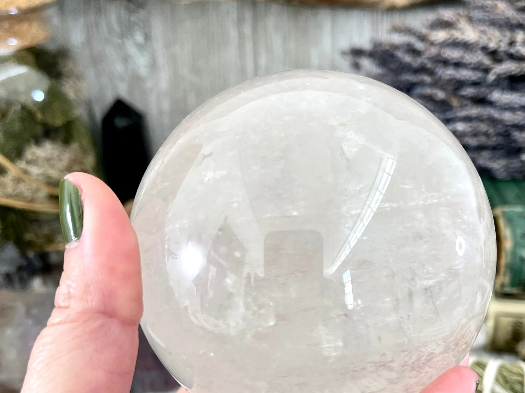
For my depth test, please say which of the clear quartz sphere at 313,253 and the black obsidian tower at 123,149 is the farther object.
My answer is the black obsidian tower.

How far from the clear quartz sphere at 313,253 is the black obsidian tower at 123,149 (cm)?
It's about 18.9 cm.

